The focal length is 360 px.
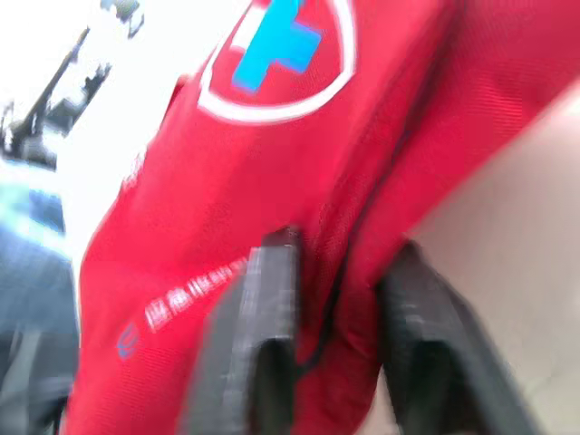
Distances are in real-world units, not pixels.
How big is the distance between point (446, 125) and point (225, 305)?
54 millimetres

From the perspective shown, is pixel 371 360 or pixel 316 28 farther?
pixel 316 28

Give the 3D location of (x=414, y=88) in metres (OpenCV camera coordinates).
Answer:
(0.025, -0.026, 0.071)

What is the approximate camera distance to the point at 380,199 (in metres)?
0.069

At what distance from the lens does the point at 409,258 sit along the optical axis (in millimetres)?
66

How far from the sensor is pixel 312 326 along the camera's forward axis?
78mm

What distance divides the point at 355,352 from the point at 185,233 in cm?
7.0

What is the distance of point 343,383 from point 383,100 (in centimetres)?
6.3

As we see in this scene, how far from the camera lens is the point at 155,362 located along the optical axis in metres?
0.091

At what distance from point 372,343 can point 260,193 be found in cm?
5.4

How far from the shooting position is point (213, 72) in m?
0.130

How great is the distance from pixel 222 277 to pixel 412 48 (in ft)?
0.254

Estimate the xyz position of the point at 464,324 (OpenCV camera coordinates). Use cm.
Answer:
(2.9, 1.8, 5.9)

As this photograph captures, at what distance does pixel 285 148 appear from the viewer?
0.104 meters

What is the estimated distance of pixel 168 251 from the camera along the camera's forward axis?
12.2cm

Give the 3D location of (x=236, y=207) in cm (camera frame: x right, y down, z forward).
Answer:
(-1.7, -0.3, 10.9)

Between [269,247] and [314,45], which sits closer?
[269,247]

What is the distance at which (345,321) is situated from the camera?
72 mm

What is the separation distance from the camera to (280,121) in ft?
0.353

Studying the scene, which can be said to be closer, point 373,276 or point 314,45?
point 373,276
